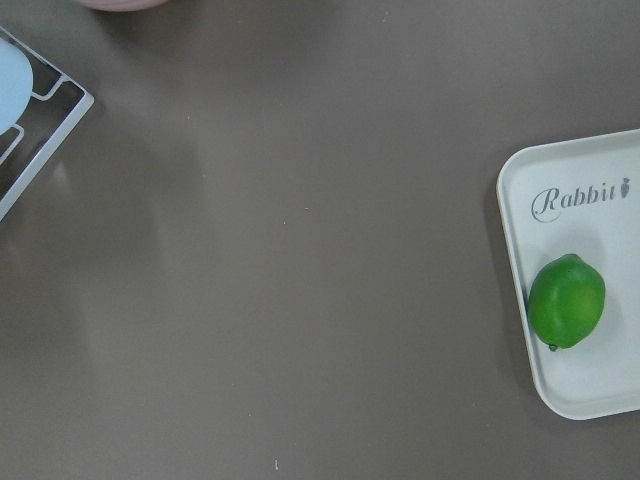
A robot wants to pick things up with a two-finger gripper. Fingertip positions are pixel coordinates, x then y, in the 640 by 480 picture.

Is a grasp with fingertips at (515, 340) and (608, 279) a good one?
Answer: Yes

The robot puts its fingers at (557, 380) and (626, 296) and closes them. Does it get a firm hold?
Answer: No

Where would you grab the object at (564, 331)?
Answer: [[553, 359], [556, 244]]

